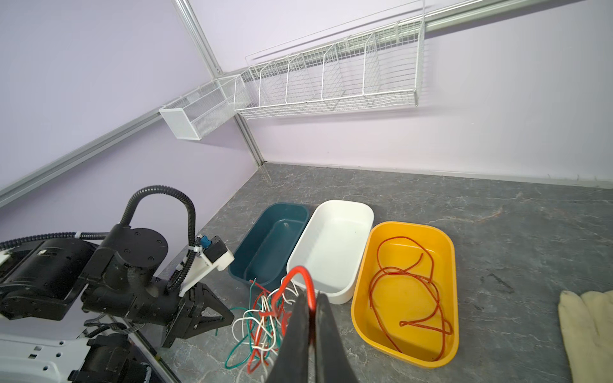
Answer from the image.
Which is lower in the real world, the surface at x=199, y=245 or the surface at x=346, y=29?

The surface at x=199, y=245.

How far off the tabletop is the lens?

18.7 inches.

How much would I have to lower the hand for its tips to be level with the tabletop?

15.0 inches.

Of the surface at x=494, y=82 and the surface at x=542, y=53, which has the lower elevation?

The surface at x=494, y=82.

